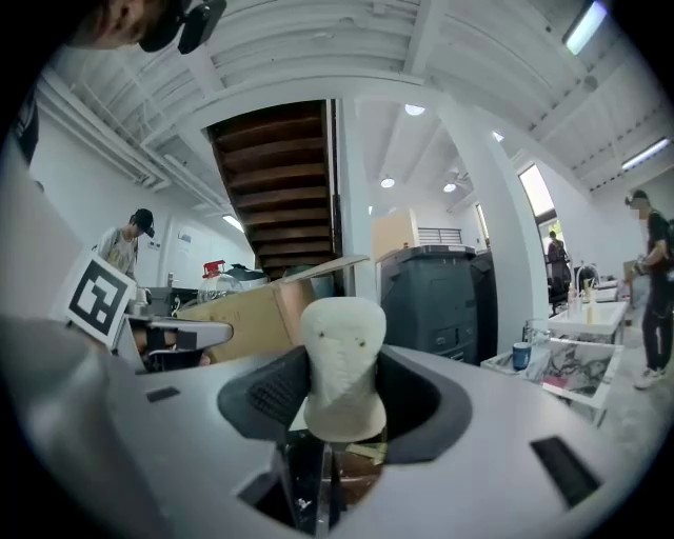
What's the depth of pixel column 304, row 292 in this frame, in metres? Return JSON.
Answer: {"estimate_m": 0.6}
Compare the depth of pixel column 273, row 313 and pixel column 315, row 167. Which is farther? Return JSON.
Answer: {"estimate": "pixel column 315, row 167"}
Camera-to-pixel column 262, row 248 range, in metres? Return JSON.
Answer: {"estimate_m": 2.3}
